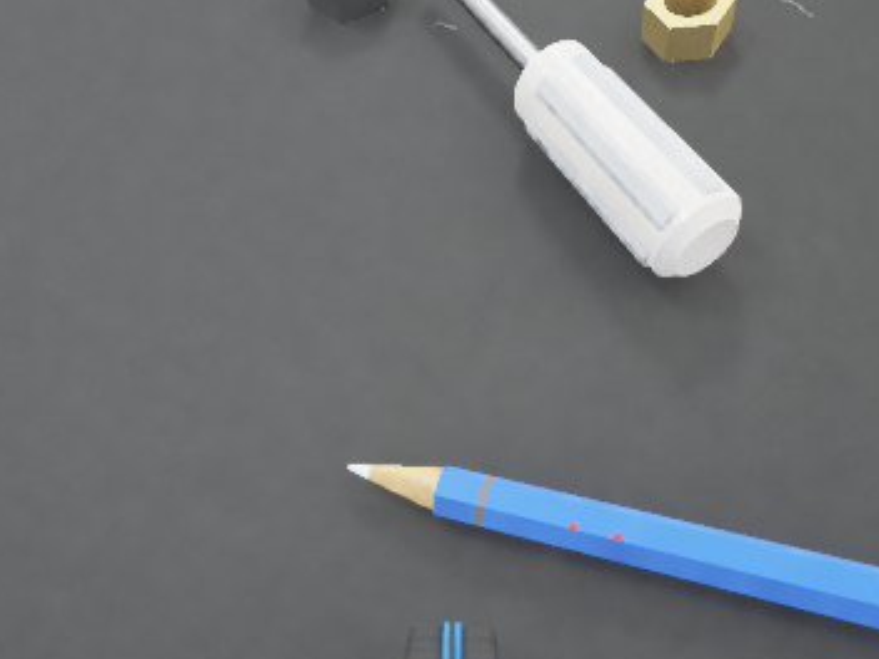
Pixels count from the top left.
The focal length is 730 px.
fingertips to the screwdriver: right 31 millimeters, up 71 millimeters and forward 73 millimeters
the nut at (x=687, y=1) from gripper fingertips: 172 millimeters
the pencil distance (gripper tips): 49 millimeters
